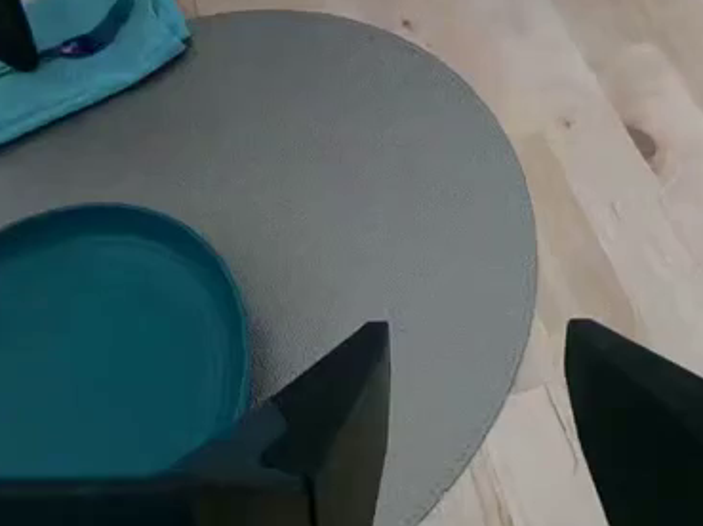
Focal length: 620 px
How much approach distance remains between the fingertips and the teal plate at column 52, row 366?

6.6 inches.

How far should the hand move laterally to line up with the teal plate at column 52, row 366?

7.6 inches left.

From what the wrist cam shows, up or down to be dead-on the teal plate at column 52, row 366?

Down.

